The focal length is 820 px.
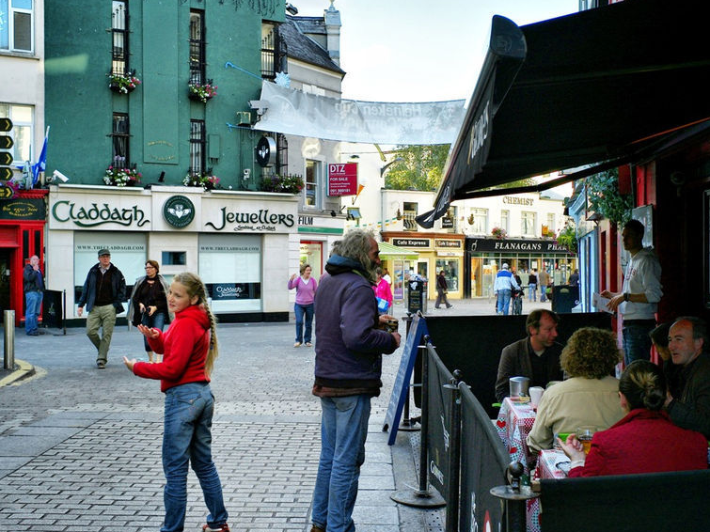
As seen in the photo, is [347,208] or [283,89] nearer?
[283,89]

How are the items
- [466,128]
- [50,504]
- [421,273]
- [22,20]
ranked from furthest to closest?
[421,273] > [22,20] > [50,504] > [466,128]

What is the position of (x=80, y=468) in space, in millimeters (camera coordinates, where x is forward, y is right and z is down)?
(7027, -2322, 1715)

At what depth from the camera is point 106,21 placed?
2676 cm

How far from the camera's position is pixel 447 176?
7.42 metres

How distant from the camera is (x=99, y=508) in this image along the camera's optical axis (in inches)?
231

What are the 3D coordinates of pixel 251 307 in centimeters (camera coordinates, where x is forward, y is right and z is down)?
(2954, -369, 150)

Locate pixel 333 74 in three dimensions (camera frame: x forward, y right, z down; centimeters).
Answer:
(3565, -93, -826)

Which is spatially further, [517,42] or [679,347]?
[679,347]

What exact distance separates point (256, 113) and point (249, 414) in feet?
67.1

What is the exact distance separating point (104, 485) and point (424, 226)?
5902mm

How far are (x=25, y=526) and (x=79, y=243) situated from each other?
2215 cm

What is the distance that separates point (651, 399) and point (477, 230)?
5437 cm

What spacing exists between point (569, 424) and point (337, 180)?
3099 cm

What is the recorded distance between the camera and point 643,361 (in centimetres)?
378

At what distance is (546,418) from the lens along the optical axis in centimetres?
453

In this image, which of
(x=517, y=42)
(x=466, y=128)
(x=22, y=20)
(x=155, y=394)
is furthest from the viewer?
(x=22, y=20)

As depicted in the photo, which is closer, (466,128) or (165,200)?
(466,128)

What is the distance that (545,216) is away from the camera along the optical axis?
6332cm

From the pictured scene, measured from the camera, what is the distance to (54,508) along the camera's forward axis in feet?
19.2

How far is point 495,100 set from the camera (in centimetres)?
343

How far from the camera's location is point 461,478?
3968 mm

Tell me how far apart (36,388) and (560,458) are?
926cm
